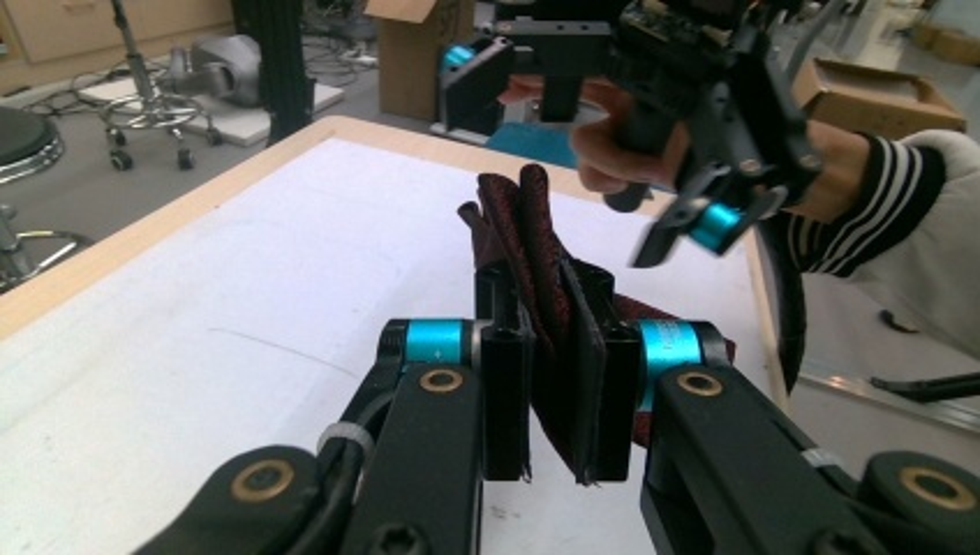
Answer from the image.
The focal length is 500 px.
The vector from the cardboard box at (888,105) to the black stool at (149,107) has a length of 246.2 cm.
